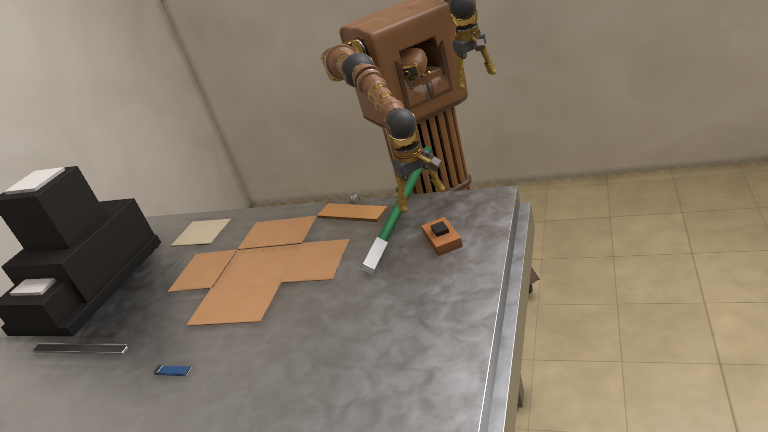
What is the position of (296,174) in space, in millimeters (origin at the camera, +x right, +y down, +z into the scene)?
(-540, -256, 3595)

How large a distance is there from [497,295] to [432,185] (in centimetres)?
92.3

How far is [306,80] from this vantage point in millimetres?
3208

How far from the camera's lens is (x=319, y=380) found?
4.048 feet

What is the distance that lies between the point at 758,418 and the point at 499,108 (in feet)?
5.89

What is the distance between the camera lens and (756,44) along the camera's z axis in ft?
8.30

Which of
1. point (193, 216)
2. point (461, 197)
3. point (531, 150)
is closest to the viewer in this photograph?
point (461, 197)

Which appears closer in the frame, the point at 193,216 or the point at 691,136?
the point at 193,216

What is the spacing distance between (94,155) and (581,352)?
226.8cm

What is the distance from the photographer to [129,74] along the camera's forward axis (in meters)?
2.92

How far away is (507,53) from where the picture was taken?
283.5 cm

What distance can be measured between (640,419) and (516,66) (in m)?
1.72

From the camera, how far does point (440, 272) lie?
1.44 metres

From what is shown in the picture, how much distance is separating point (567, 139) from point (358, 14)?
1241 millimetres

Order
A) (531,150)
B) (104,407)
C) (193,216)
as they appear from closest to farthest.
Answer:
(104,407), (193,216), (531,150)

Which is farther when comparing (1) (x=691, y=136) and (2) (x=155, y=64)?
(2) (x=155, y=64)

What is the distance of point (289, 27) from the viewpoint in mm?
3058

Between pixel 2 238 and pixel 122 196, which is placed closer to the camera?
pixel 2 238

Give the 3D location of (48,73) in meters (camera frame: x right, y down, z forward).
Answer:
(-1.435, -0.609, 2.491)

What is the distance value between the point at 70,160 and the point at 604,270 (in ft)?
7.73

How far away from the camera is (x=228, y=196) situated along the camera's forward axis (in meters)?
3.62

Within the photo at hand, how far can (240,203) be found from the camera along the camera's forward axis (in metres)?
3.74

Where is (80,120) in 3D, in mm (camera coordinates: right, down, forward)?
(-1370, -431, 2629)
